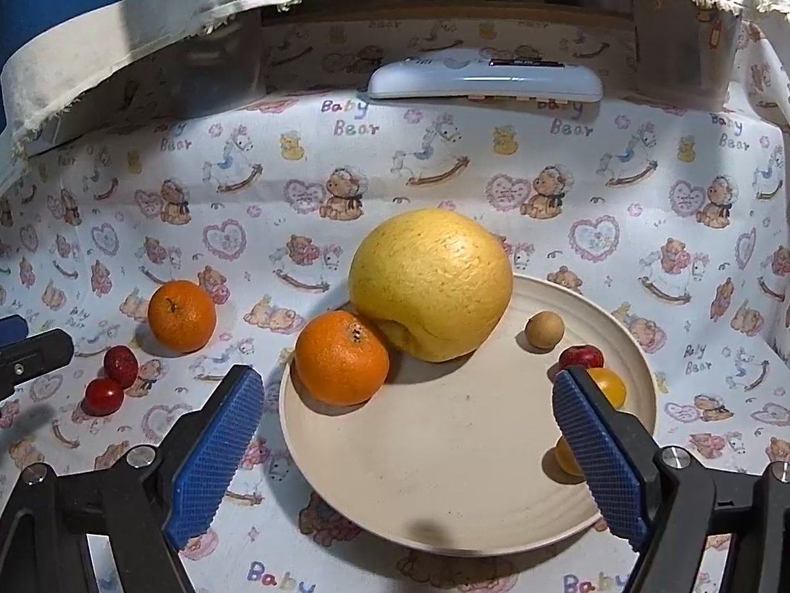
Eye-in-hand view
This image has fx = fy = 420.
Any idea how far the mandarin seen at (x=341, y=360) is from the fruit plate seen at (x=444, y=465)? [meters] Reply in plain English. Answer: The distance is about 0.071 m.
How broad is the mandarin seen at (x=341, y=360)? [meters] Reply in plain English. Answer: It measures about 0.049 m.
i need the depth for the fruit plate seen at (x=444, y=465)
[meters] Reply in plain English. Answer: Roughly 0.182 m.
